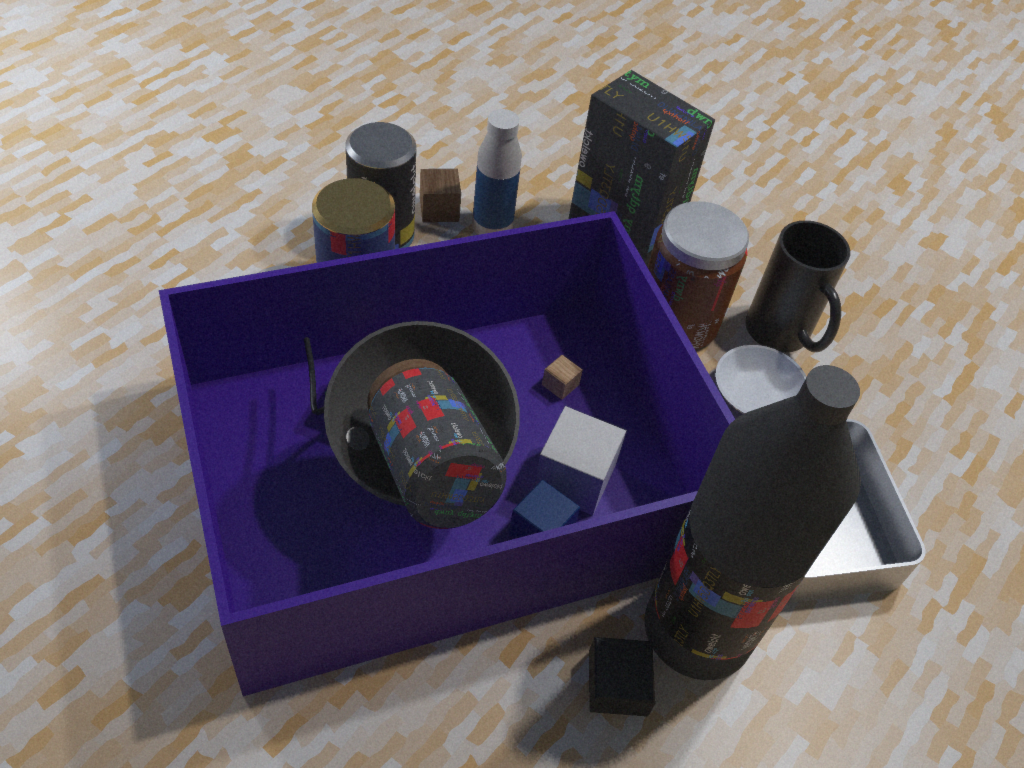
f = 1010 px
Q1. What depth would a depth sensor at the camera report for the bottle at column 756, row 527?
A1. 23.8 inches.

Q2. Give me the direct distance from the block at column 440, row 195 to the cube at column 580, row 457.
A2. 13.9 inches.

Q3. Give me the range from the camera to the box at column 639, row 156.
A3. 37.1 inches.

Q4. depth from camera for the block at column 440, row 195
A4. 40.6 inches.

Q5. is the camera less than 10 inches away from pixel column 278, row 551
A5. No.

